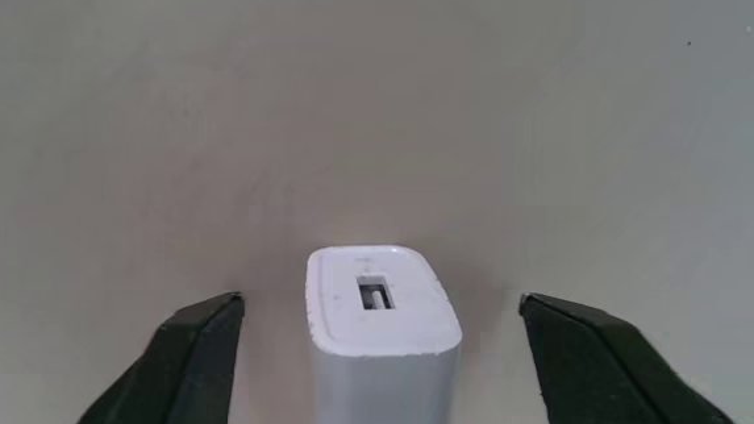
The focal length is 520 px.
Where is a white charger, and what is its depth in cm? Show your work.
Pixel: (382, 400)
Opposite edges: (315, 408), (450, 406)
Span in the image = √((450 - 315)² + (408 - 406)²) = 135 px
Physical span ≈ 2.2 cm
Distance = focal length · physical span / span in the image = 520 · 2.2 / 135 = 8.5 cm
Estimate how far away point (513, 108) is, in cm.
9.6
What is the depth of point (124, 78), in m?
0.09
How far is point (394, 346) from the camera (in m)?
0.08
